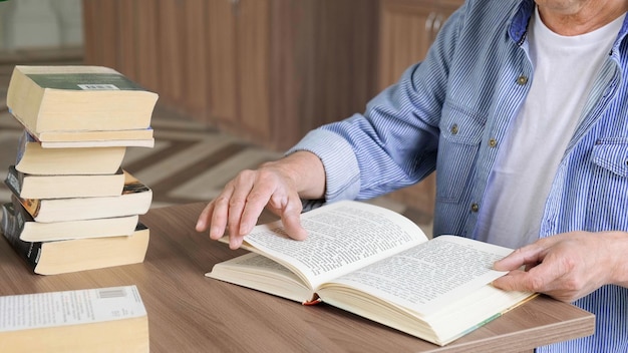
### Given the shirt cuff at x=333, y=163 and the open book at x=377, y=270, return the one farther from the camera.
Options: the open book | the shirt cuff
the shirt cuff

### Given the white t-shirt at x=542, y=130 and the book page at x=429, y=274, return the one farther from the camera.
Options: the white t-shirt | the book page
the white t-shirt

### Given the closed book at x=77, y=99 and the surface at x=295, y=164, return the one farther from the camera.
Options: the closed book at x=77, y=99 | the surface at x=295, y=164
the surface at x=295, y=164

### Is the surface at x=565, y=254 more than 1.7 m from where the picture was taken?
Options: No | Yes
No

